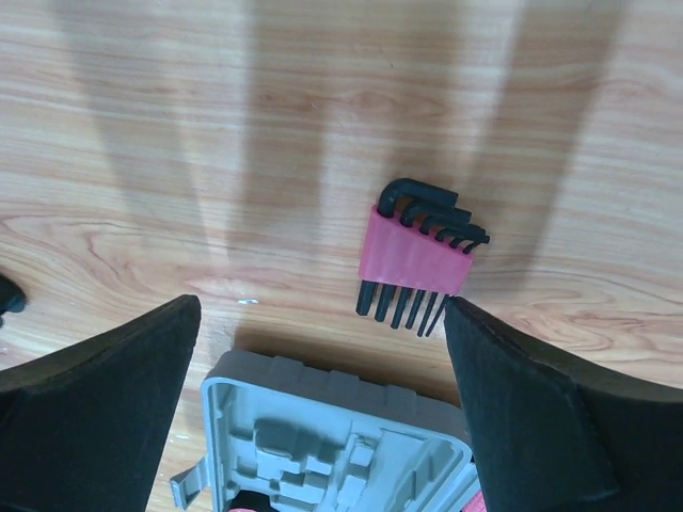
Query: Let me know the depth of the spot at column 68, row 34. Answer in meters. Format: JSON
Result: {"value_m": 0.122}
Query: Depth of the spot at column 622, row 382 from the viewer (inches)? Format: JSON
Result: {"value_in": 3.0}
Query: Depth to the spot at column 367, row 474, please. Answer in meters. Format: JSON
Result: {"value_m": 0.227}
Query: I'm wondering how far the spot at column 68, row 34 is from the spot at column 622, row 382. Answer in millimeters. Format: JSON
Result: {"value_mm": 165}
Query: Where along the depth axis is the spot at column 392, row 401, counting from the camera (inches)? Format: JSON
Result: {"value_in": 7.0}
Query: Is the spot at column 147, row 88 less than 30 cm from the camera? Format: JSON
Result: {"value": true}
